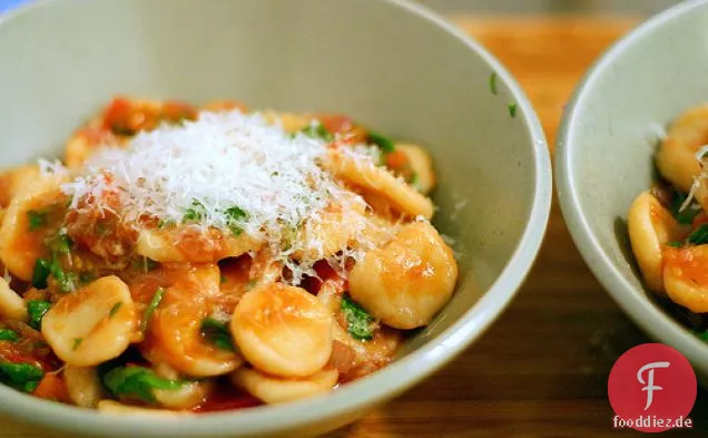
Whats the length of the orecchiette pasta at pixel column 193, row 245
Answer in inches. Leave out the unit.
1.1
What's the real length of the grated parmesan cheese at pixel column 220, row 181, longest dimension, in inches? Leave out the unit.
2.9
